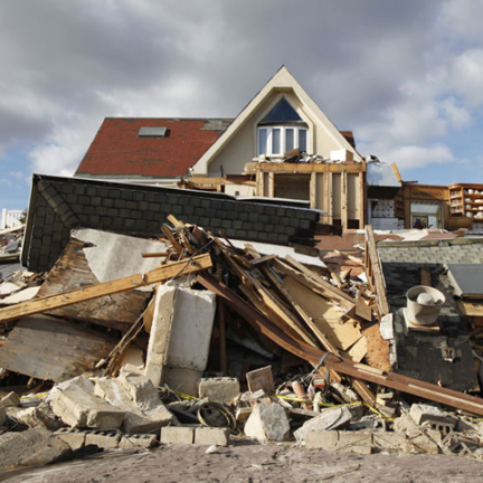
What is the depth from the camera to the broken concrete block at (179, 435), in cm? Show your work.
Edge pixels: (159, 435), (194, 435)
Actual span parallel to the image plane ~ 35.6 cm
Apparent span = 194 - 159 = 35 px
Focal length ~ 480 px
Depth = focal length * actual span / apparent span = 480 * 35.6 / 35 = 488.2 cm
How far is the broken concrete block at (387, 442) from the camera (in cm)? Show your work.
Edge pixels: (372, 438), (407, 441)
Actual span parallel to the image plane ~ 37.9 cm
Apparent span = sqrt((407 - 372)**2 + (441 - 438)**2) = 35 px
Depth = focal length * actual span / apparent span = 480 * 37.9 / 35 = 519.8 cm
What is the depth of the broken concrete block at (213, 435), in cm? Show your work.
Edge pixels: (193, 435), (229, 437)
Actual span parallel to the image plane ~ 36.4 cm
Apparent span = sqrt((229 - 193)**2 + (437 - 435)**2) = 36 px
Depth = focal length * actual span / apparent span = 480 * 36.4 / 36 = 485.3 cm
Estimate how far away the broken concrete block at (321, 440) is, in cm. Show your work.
Edge pixels: (304, 440), (338, 440)
Actual span parallel to the image plane ~ 36.6 cm
Apparent span = 338 - 304 = 34 px
Depth = focal length * actual span / apparent span = 480 * 36.6 / 34 = 516.7 cm
